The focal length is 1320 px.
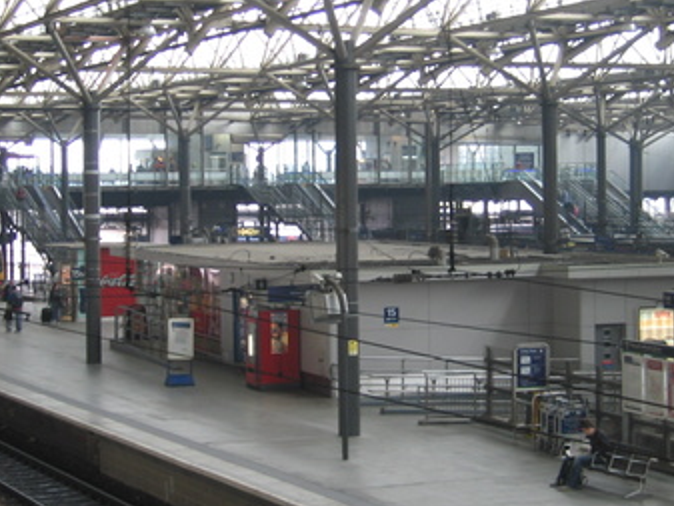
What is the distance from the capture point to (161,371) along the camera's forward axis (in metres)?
28.9

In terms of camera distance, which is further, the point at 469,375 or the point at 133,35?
the point at 133,35

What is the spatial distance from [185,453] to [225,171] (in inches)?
1924

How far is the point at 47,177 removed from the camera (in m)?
64.9

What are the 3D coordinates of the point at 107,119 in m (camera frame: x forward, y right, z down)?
(62.05, -10.85, -6.32)

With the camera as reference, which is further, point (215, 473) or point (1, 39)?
point (1, 39)

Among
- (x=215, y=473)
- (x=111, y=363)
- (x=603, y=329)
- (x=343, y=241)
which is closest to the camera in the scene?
(x=215, y=473)

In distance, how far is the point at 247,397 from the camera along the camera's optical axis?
25068 millimetres

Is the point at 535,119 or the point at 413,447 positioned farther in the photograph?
the point at 535,119

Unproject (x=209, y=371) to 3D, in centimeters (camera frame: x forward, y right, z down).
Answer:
(2923, -283, 261)

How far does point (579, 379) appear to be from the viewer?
20687mm

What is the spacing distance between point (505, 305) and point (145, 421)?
7729 mm

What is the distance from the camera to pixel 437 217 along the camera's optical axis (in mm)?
51592

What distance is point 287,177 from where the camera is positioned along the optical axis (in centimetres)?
6769

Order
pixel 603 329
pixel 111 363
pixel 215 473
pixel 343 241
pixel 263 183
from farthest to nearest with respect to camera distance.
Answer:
pixel 263 183
pixel 111 363
pixel 603 329
pixel 343 241
pixel 215 473

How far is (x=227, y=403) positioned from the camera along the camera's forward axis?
2421 centimetres

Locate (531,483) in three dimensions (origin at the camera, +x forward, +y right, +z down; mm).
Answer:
(17165, 2521, 2986)

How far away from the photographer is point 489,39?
109 feet

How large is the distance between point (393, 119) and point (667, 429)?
40764 mm

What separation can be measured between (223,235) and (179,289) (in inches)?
1105

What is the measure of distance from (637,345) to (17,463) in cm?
1086

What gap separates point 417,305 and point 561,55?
9996mm

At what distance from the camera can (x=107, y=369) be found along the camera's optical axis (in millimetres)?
29376
